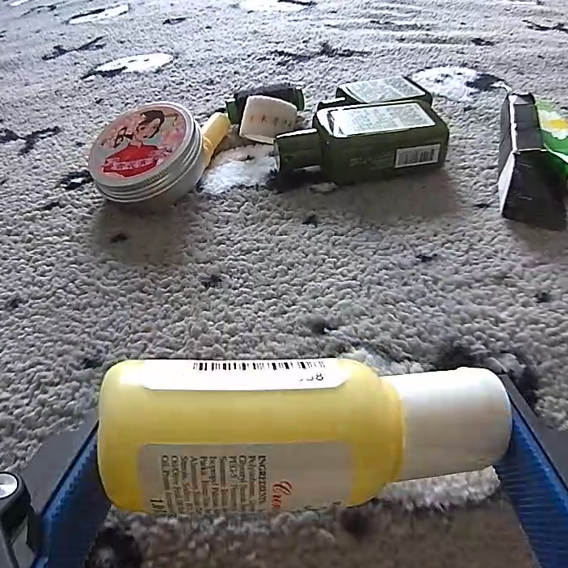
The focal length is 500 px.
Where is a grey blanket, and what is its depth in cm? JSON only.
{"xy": [393, 283], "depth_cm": 22.2}
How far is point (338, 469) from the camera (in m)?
0.085
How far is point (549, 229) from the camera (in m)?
0.254
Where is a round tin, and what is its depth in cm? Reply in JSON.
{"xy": [145, 153], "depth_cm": 25.0}
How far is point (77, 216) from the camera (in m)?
0.257
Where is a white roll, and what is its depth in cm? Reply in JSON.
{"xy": [266, 114], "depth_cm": 29.0}
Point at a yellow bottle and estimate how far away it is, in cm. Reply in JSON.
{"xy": [248, 435], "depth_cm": 8.1}
